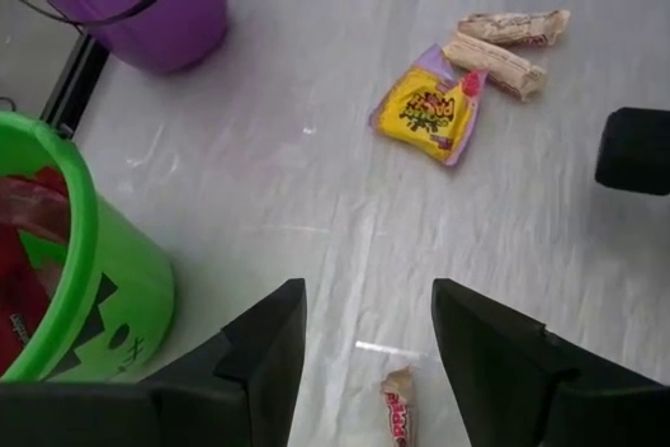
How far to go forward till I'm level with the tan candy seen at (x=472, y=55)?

24.2 cm

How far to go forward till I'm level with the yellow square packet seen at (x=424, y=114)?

21.8 cm

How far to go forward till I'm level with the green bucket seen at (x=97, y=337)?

8.1 cm

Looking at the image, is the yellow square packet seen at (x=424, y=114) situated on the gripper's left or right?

right

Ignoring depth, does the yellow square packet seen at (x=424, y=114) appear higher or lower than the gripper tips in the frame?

higher

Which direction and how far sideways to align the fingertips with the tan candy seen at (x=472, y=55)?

9.5 cm to the right

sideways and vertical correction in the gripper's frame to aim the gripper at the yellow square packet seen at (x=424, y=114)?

5.6 cm to the right, then 3.4 cm up

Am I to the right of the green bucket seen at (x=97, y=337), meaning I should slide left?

yes

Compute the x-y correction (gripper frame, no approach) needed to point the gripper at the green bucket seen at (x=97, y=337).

13.1 cm to the left, then 6.6 cm down

